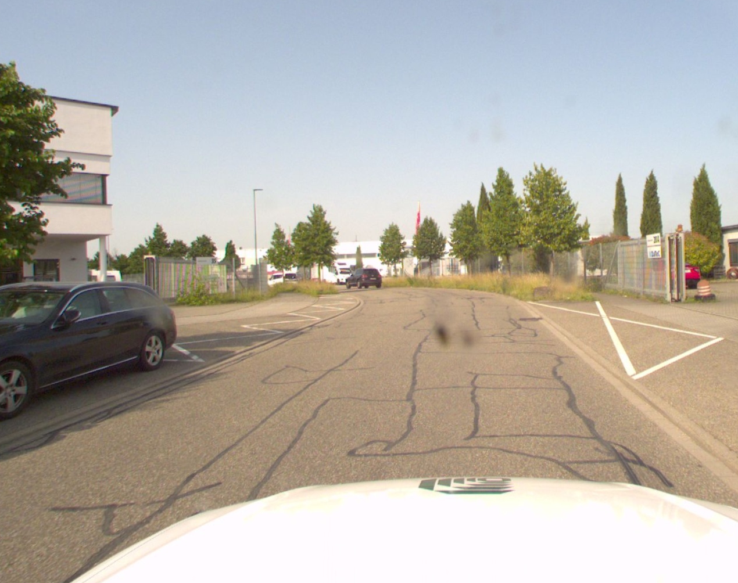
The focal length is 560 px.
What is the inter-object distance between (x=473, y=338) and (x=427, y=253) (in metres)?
33.6

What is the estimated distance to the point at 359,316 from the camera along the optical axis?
18.7 meters

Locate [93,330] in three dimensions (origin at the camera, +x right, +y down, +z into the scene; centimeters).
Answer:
(-364, 50, 842)

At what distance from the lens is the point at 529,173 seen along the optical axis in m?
21.8

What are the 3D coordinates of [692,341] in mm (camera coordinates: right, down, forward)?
(5495, 857, 8844)

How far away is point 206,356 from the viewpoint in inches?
438

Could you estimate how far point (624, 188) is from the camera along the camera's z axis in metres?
40.1

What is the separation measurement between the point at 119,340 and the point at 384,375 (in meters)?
3.95

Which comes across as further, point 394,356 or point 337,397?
point 394,356

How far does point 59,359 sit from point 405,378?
14.2 ft

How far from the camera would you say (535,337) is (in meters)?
11.3

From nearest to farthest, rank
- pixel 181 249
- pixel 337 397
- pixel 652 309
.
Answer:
1. pixel 337 397
2. pixel 652 309
3. pixel 181 249

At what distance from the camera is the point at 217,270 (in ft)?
105

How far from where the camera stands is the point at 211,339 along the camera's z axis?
1363 centimetres

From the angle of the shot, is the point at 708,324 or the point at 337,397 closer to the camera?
the point at 337,397

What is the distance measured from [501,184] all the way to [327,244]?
13459mm

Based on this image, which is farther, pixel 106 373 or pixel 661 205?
pixel 661 205

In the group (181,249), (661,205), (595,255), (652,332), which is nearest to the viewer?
(652,332)

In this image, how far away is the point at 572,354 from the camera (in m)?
9.04

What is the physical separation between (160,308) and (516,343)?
6285 mm

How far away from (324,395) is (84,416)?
107 inches

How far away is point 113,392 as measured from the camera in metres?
8.36

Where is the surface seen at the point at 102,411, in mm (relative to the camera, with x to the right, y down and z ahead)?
(-3046, 1382, 7312)
